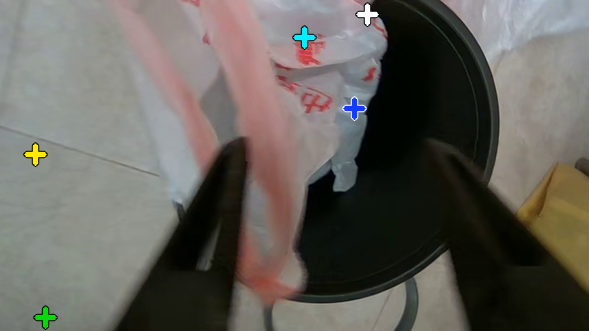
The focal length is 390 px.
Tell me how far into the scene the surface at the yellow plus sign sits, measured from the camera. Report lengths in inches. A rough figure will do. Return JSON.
{"answer_in": 20}
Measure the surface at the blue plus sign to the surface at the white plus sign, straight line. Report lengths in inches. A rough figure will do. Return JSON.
{"answer_in": 5}
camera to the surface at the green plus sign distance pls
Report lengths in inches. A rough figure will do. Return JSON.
{"answer_in": 23}
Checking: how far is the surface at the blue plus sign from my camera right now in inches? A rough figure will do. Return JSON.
{"answer_in": 15}
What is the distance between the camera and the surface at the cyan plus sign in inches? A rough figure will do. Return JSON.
{"answer_in": 10}
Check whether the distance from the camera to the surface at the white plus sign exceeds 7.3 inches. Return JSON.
{"answer": true}
